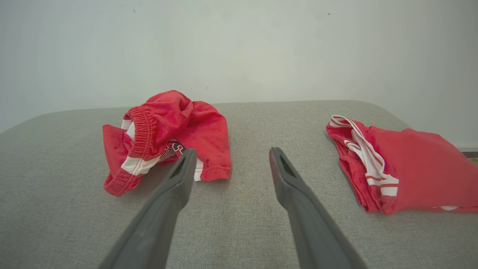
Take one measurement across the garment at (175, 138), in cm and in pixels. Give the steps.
Actual span ≈ 15.7 cm
Edges: (105, 149), (227, 130)
Apparent span = √((227 − 105)² + (149 − 130)²) = 123 px
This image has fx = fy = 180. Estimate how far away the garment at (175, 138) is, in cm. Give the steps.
Distance from the camera = focal length × actual span / apparent span = 180 × 15.7 / 123 = 23.0 cm
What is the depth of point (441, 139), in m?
0.279
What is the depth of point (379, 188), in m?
0.207
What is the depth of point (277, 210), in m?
0.215
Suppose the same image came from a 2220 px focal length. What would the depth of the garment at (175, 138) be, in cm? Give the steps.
Distance from the camera = focal length × actual span / apparent span = 2220 × 15.7 / 123 = 283.4 cm
